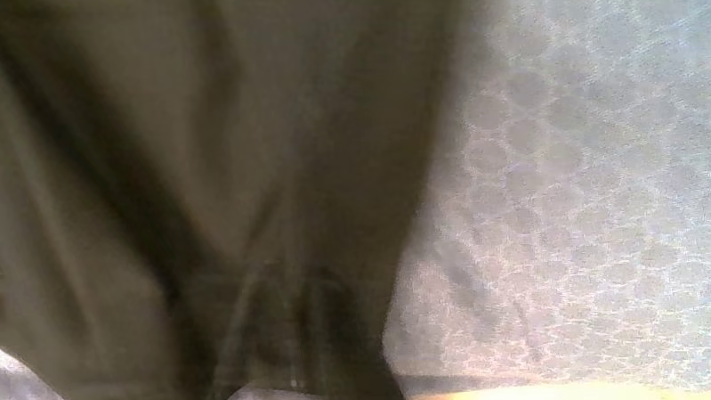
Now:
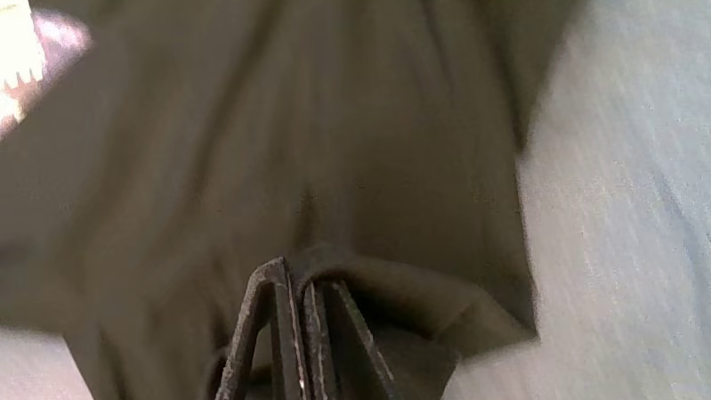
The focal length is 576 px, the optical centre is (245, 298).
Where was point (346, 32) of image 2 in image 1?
out of view
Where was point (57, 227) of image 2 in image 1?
out of view
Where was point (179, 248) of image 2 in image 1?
out of view
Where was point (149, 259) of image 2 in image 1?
out of view
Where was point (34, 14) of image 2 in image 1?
out of view
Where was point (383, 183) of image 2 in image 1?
out of view
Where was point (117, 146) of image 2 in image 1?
out of view
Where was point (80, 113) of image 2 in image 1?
out of view
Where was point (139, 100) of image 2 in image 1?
out of view
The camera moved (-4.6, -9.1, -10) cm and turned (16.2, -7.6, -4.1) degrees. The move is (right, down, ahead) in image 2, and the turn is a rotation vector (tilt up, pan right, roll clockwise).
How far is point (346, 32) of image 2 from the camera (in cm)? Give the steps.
In image 1: out of view, so can't triangulate
Estimated depth ≈ 17.9 cm
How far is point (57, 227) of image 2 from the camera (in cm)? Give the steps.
In image 1: out of view, so can't triangulate
Estimated depth ≈ 23.5 cm
